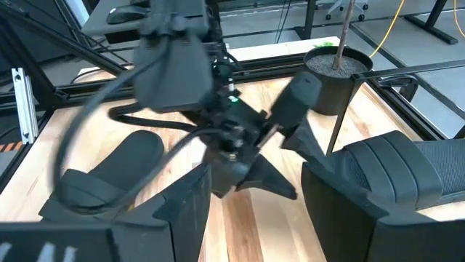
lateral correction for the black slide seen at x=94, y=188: left: 20 centimeters
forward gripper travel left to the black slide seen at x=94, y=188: 16 centimeters
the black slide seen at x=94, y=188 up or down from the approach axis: down
